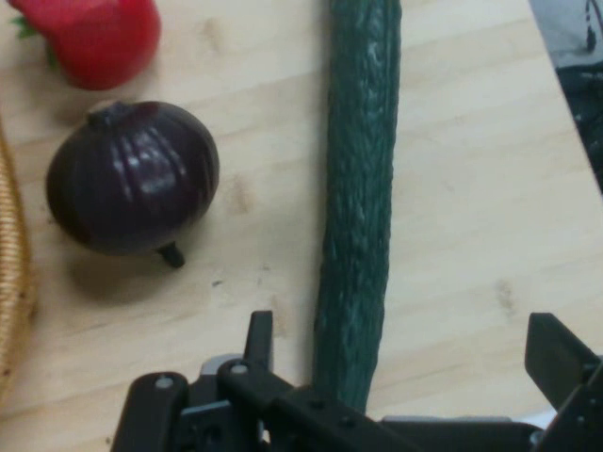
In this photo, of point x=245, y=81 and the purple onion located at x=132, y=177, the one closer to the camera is the purple onion located at x=132, y=177.
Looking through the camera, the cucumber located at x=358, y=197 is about 28.3 centimetres away.
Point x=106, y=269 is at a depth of 31.0 centimetres.
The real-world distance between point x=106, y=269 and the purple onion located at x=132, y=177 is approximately 8.2 centimetres.
